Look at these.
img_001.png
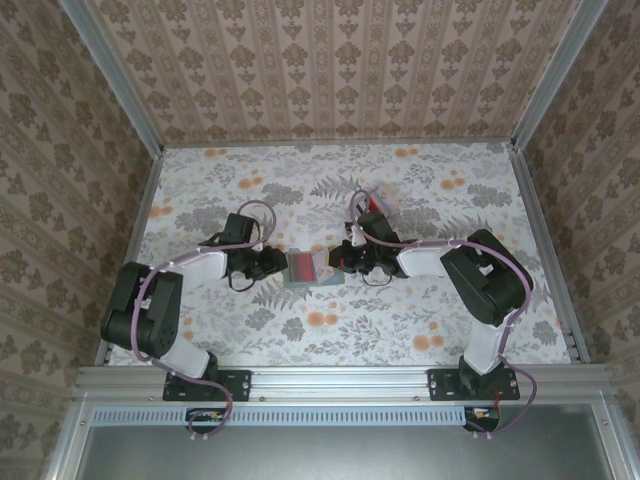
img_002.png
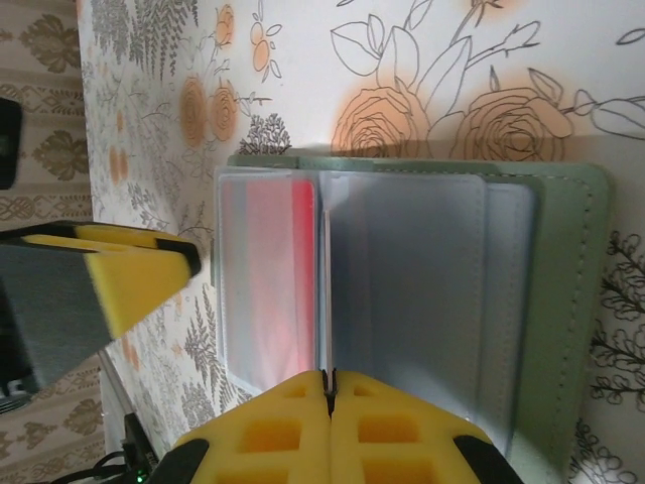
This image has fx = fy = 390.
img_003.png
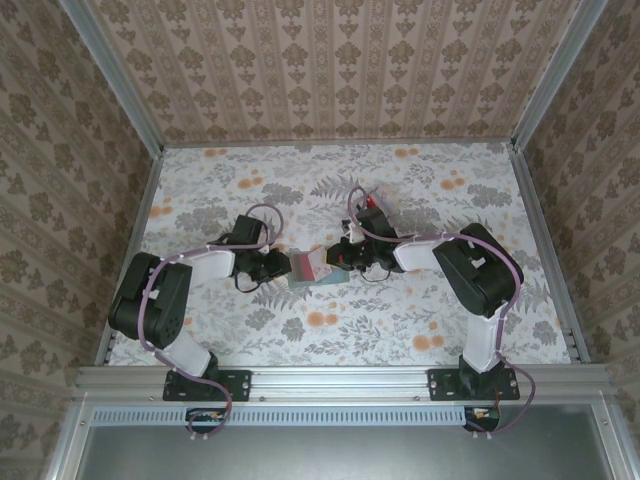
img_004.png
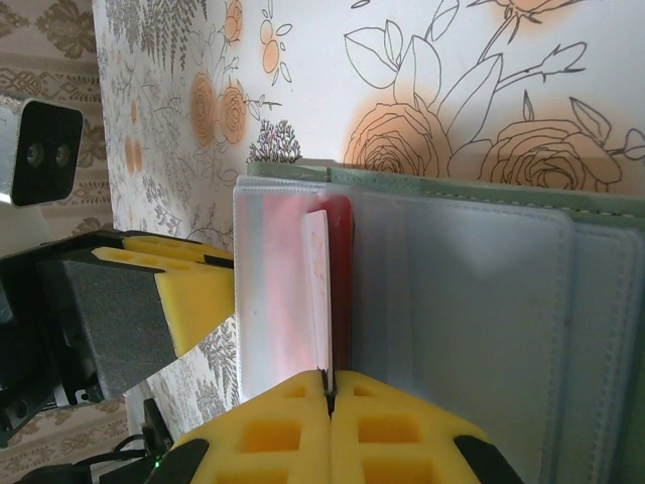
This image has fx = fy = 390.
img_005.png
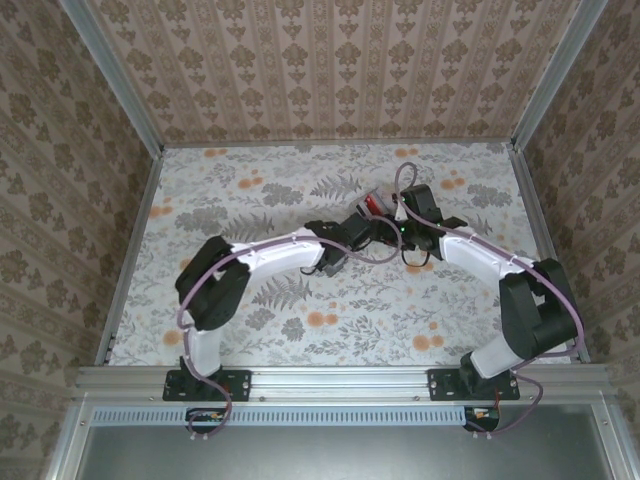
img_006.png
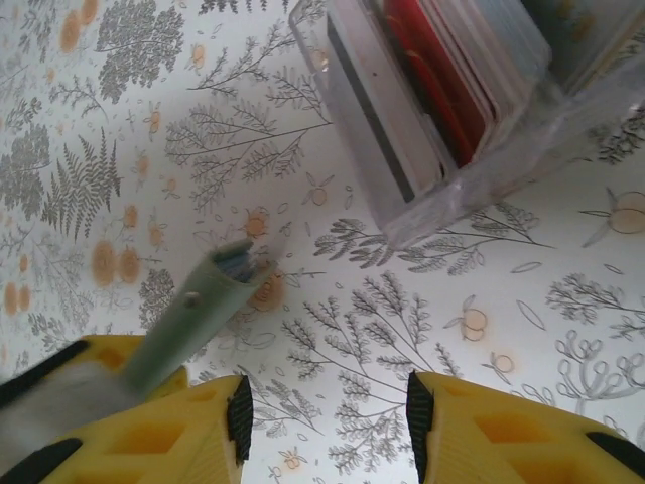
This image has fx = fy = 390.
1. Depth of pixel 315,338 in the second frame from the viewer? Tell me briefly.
0.133 m.
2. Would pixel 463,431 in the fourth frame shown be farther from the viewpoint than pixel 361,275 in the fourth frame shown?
no
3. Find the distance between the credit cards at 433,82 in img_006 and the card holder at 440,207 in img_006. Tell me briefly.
About 0.047 m, straight-line.
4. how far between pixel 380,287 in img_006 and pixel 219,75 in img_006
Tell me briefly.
I'd say 0.178 m.
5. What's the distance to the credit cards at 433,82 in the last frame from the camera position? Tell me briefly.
I'd estimate 0.121 m.
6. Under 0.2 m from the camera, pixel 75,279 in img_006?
no
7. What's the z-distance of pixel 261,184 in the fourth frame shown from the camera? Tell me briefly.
0.144 m from the camera.
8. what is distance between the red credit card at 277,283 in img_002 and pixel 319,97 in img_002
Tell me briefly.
Roughly 0.068 m in a straight line.
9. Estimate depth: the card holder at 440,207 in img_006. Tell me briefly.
Looks like 0.149 m.
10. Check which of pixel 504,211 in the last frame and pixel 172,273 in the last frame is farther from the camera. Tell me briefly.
Pixel 172,273 in the last frame is further.
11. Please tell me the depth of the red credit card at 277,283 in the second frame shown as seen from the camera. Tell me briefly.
Somewhere near 0.143 m.
